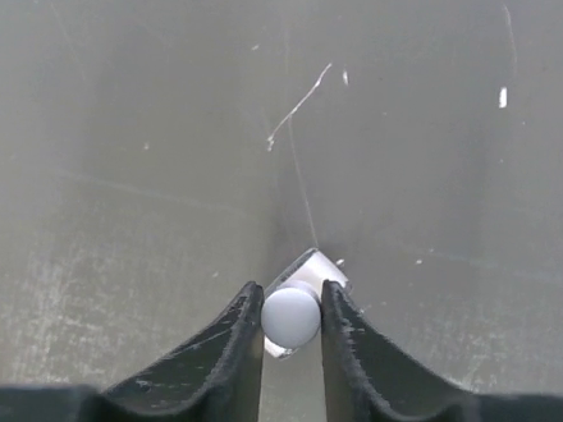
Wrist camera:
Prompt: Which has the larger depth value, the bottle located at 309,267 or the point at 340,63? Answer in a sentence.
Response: Looking at the bottle located at 309,267 and the point at 340,63, the one further back is the point at 340,63.

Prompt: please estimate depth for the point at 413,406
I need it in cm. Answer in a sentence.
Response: The point at 413,406 appears at a camera distance of 6.4cm.

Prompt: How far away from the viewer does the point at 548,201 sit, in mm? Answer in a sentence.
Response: From the lens, the point at 548,201 is about 185mm away.

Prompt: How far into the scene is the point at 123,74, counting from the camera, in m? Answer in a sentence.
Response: The point at 123,74 is at a depth of 0.202m.

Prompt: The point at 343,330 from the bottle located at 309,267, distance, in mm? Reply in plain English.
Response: Straight-line distance, the point at 343,330 to the bottle located at 309,267: 64mm.

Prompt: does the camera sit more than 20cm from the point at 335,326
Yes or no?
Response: no

